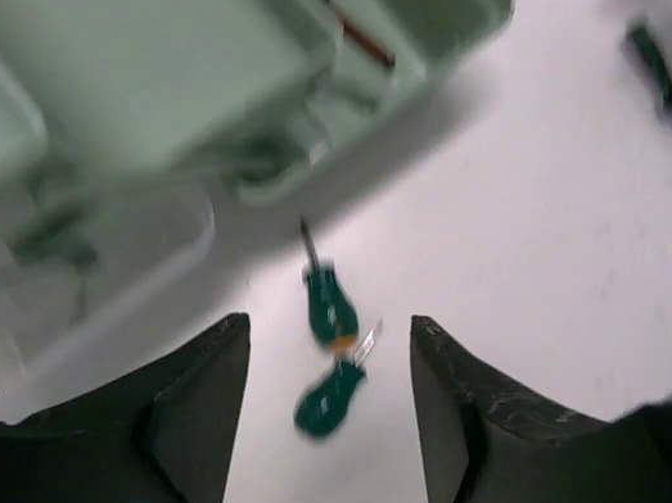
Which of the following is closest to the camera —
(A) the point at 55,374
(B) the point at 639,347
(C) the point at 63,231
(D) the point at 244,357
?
(D) the point at 244,357

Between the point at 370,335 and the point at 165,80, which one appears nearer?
the point at 165,80

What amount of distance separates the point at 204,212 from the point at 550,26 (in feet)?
1.146

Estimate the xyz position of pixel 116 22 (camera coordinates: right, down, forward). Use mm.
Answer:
(-114, -119, 265)

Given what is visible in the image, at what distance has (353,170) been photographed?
0.398 m

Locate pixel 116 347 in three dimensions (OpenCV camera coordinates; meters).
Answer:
(-0.157, 0.068, 0.359)

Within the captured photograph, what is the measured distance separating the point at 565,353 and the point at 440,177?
172 millimetres

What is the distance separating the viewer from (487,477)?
6.6cm

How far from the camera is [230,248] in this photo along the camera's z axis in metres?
0.379

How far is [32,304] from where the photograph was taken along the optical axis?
14.06 inches

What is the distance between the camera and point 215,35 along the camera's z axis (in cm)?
26.8

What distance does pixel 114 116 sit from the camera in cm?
25.7

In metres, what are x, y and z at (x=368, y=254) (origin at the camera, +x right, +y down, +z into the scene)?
(0.025, 0.003, 0.389)

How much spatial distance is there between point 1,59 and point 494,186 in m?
0.335

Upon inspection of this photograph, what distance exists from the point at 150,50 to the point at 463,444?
0.849ft

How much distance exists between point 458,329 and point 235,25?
26.1 cm

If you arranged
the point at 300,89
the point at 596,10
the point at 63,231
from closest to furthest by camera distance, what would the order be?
the point at 63,231 < the point at 300,89 < the point at 596,10

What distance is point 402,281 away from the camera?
38.9 cm

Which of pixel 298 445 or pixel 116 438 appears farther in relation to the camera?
pixel 298 445

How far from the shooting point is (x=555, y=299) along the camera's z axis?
1.310 feet

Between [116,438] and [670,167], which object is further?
[670,167]

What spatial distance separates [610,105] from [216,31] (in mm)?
342

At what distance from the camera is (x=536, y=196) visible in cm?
41.1
